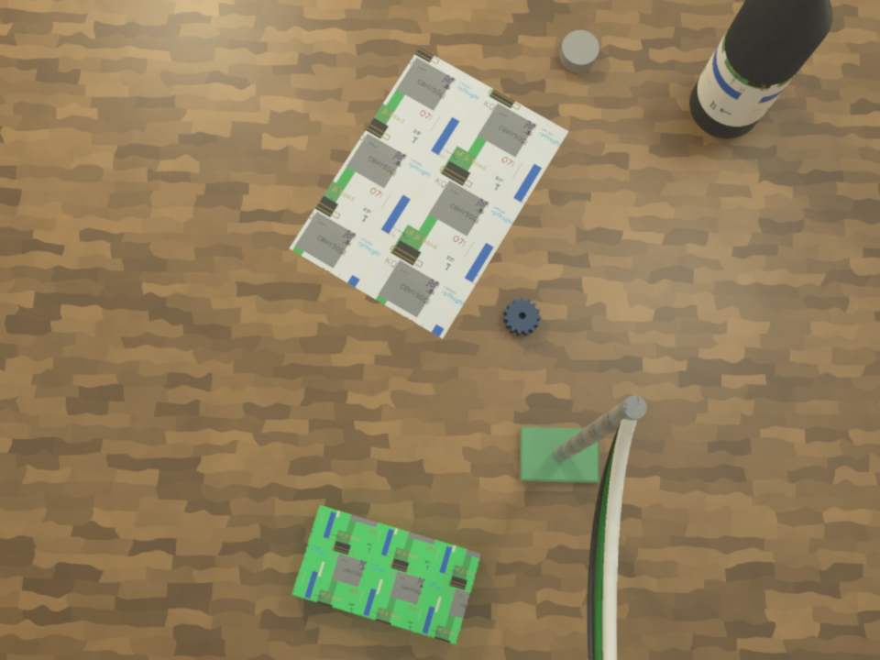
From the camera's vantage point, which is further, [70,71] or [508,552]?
[70,71]

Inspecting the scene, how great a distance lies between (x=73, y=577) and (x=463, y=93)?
718mm

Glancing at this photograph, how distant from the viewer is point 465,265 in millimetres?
1260

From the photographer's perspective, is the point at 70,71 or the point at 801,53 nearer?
the point at 801,53

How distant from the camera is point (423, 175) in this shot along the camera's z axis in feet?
4.201

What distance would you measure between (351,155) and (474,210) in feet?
0.531

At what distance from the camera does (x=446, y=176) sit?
128.1cm

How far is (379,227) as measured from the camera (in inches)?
49.88

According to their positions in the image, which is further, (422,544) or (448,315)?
(448,315)

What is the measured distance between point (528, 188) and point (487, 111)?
0.356 feet

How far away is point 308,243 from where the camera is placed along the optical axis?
4.141ft

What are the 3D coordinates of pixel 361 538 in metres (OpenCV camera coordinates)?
(-0.085, 0.225, 1.159)

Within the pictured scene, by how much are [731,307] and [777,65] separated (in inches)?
11.47

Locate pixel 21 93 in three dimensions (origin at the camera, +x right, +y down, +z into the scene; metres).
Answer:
(-0.505, -0.285, 1.293)

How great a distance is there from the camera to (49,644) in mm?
1171

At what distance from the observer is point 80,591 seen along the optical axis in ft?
3.878

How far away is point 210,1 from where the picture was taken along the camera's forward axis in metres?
1.320
